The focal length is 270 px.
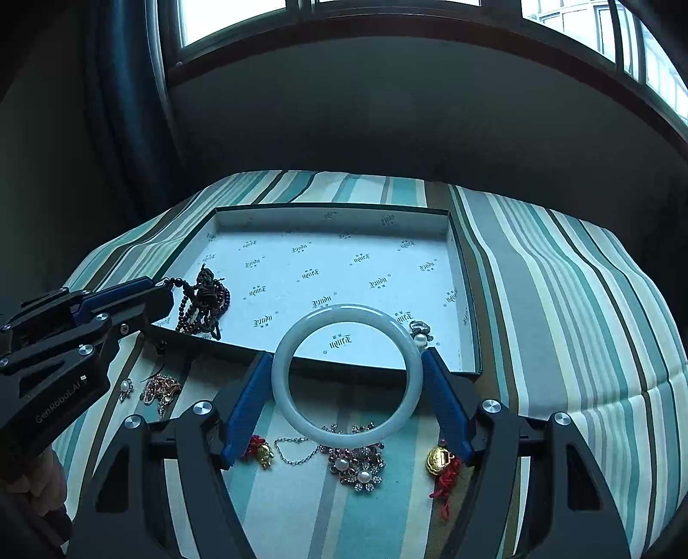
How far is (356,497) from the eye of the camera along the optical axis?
13.6cm

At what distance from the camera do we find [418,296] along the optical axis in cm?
25.2

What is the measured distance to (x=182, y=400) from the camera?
0.186 m

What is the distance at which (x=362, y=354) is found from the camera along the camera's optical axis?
0.213 m

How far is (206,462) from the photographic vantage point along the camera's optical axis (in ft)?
0.168

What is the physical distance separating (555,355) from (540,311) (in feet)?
0.183

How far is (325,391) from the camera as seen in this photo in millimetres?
193

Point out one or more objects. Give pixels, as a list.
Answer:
- white bangle (347, 374)

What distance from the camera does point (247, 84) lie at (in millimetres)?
572

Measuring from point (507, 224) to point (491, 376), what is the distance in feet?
0.958

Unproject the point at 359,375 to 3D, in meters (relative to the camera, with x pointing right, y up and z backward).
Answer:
(0.009, -0.060, -0.178)

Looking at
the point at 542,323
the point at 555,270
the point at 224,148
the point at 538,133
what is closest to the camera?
the point at 542,323

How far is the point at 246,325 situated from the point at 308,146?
653mm

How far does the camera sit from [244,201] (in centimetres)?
47.0

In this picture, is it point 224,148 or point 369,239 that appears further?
point 224,148

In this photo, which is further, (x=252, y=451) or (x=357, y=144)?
(x=357, y=144)

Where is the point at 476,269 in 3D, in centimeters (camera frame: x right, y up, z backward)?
(14.9, 2.3, -27.7)

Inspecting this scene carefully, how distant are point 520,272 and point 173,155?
1.035 meters
